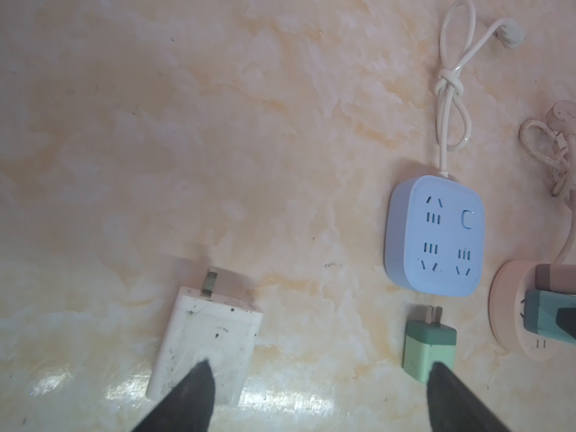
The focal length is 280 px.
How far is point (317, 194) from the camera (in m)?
0.234
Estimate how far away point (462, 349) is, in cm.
29.5
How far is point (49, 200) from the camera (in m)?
0.164
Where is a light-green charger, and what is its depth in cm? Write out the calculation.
Location: (429, 336)
Edges: (426, 381), (433, 307)
Size in the image = sqrt((433 - 426)^2 + (381 - 307)^2) = 74 px
Physical size: about 6.6 cm
Distance = focal length * physical size / size in the image = 280 * 6.6 / 74 = 25.0 cm
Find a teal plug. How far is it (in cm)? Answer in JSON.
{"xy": [542, 302], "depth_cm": 28.0}
